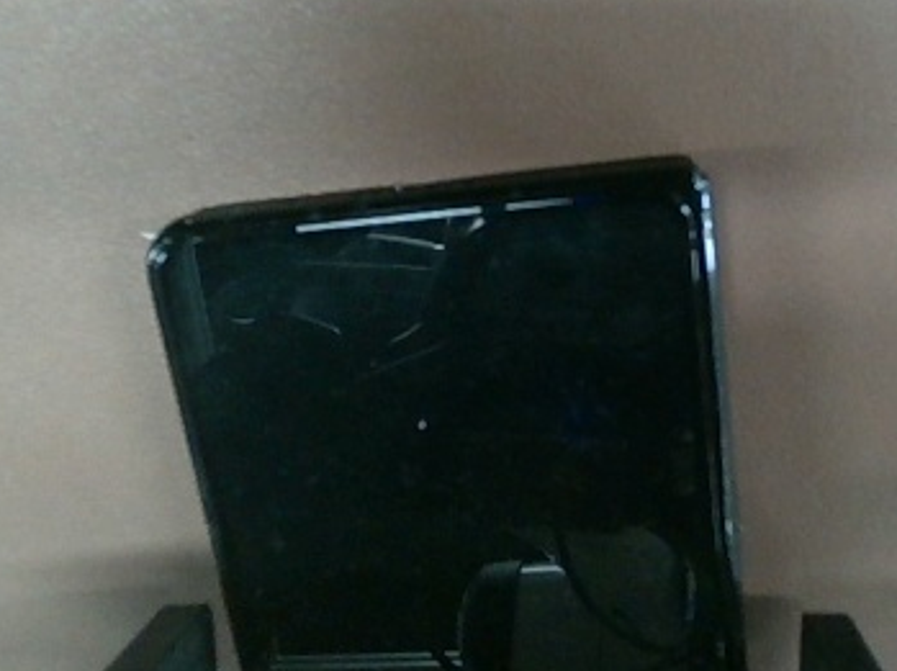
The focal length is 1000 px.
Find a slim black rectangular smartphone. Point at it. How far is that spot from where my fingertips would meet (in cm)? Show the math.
Where the fingertips would meet: pixel (516, 636), depth ≈ 16.4 cm
Slim black rectangular smartphone: pixel (453, 386), depth ≈ 12.6 cm
Ahead = object depth - fingertip depth = 12.6 - 16.4 = -3.8 cm
Right of the fingertips ≈ -0.5 cm
Down from the fingertips ≈ -4.5 cm
Distance = √(ahead² + right² + down²) = √((-3.8)² + (-0.5)² + (-4.5)²) = 5.9 cm
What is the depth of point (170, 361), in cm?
12.7
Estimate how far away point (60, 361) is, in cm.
13.7
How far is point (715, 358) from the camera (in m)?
0.126
